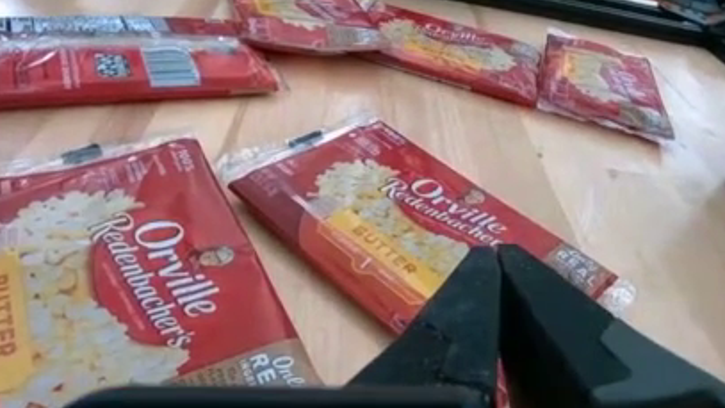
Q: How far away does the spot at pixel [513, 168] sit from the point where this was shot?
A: 343 mm.
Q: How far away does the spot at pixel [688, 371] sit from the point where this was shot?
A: 58 mm.
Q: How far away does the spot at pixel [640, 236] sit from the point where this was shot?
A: 307 mm.
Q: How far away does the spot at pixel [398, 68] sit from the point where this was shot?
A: 427 mm.
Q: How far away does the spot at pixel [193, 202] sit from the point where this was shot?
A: 252 mm.
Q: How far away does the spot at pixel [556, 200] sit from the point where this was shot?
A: 322 mm.
